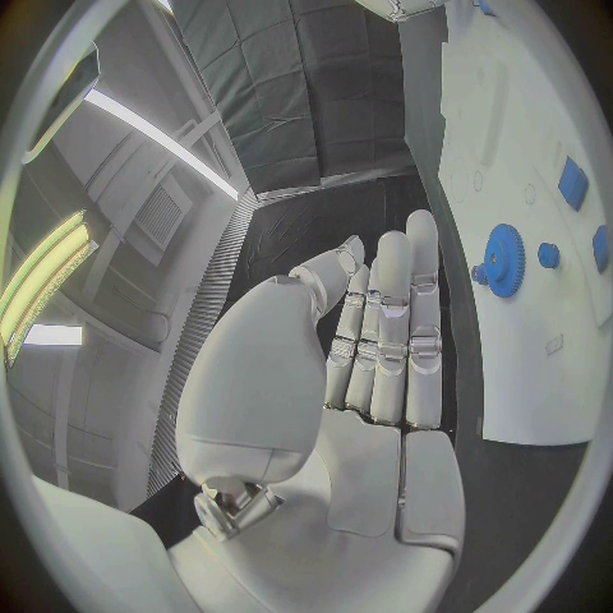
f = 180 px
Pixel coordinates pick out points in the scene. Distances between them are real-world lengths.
The distance separating point (294, 183) and point (454, 322) is roughly 1.33m.
The distance from the camera to point (294, 183) comes out to 1.23m.
Measured point to point, point (171, 215) and point (273, 266) are 1.57m apart.
